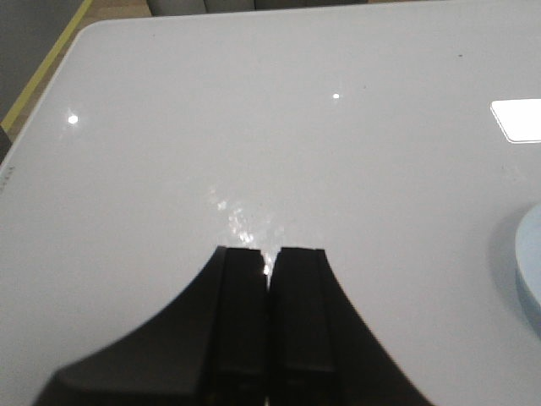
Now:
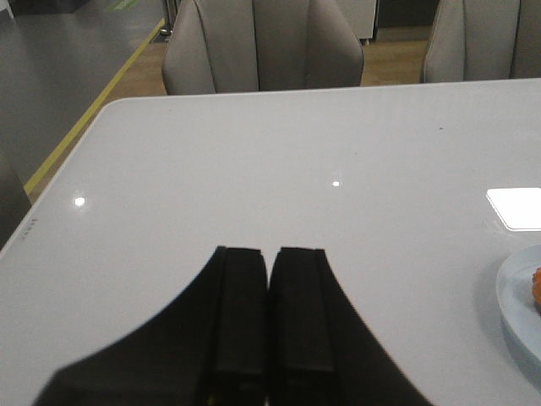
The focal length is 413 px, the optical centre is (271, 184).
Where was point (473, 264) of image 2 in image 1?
[490, 216]
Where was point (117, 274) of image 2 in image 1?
[106, 229]
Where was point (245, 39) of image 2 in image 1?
out of view
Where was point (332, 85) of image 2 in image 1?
[337, 0]
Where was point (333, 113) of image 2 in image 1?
[339, 37]
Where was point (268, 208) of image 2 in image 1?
[267, 153]
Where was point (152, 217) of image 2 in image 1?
[141, 164]
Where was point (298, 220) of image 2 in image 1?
[301, 166]
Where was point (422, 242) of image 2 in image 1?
[435, 191]
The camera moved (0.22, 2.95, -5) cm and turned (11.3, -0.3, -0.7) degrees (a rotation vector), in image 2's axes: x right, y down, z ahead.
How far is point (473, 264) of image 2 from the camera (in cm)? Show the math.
Same point in image 1: (490, 216)
Lens distortion: small
Corrected for the turn = (490, 216) rotated by (-11.3, 0.3, 0.7) degrees = (500, 303)
Shift in y = 303 - 264 = 39 px
Pixels from centre = 303 - 184 = 119 px
Depth = (focal length · move down - pixels from centre · move ahead) / shift = (413 · 2.95 - 119 · (-5)) / 39 = (1218.35 - (-595)) / 39 = 1813.35 / 39 = 46.5 cm
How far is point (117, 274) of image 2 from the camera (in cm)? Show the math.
Same point in image 1: (106, 229)
Lens distortion: small
Corrected for the turn = (106, 229) rotated by (-11.3, 0.3, 0.7) degrees = (101, 312)
Shift in y = 312 - 274 = 38 px
Pixels from centre = 312 - 184 = 128 px
Depth = (focal length · move down - pixels from centre · move ahead) / shift = (413 · 2.95 - 128 · (-5)) / 38 = (1218.35 - (-640)) / 38 = 1858.35 / 38 = 48.9 cm
